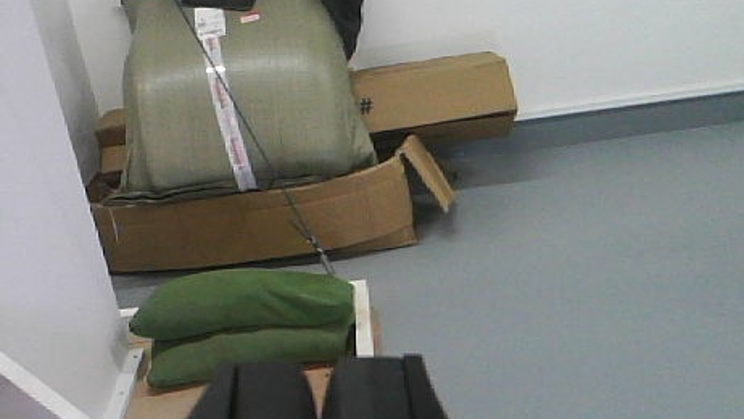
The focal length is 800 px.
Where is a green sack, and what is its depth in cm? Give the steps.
Position in the image: (232, 298)
Endpoints: (137, 311), (352, 289)
Size in the image = sqrt((352 - 137)^2 + (311 - 289)^2) = 216 px
Real size: about 44.9 cm
Distance = focal length * real size / size in the image = 800 * 44.9 / 216 = 166.3 cm
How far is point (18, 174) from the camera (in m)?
1.326
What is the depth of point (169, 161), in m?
1.928
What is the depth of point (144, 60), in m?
1.985
